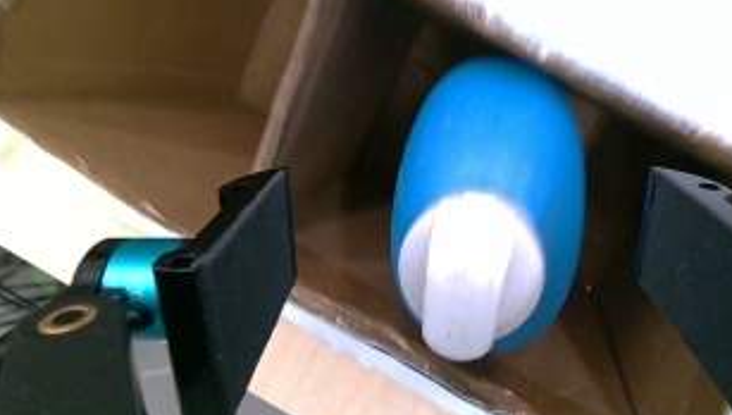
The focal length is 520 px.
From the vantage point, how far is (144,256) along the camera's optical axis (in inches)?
3.26

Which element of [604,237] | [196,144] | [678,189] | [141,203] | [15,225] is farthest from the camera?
[15,225]

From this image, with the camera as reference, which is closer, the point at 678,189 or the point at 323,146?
the point at 678,189

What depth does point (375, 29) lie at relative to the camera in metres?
0.219

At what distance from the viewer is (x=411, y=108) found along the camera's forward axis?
31.3cm

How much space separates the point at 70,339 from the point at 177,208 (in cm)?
12.7

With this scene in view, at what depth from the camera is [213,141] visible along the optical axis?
0.256 metres

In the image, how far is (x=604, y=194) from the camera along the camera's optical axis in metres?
0.293

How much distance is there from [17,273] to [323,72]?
4.505ft

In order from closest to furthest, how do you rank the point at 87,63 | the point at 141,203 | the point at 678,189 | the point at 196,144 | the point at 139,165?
the point at 678,189 → the point at 141,203 → the point at 139,165 → the point at 87,63 → the point at 196,144

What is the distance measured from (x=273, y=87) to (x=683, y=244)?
0.924ft

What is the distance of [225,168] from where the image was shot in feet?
0.776

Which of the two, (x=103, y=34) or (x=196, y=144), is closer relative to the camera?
(x=103, y=34)

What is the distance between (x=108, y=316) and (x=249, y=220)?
0.025 meters

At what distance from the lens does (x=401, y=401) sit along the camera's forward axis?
38.1cm

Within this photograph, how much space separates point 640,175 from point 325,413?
28.6cm

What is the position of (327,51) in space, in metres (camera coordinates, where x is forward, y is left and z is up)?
(0.176, 0.012, 0.053)

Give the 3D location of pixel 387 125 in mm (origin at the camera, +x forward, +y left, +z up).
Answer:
(319, -14, 51)

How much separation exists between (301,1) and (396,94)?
79mm

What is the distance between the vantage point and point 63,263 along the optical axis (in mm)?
438

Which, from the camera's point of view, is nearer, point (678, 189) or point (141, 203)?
point (678, 189)

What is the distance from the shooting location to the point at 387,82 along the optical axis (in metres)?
0.283

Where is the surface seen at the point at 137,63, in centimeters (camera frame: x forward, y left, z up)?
(24.6, 10.4, 6.6)
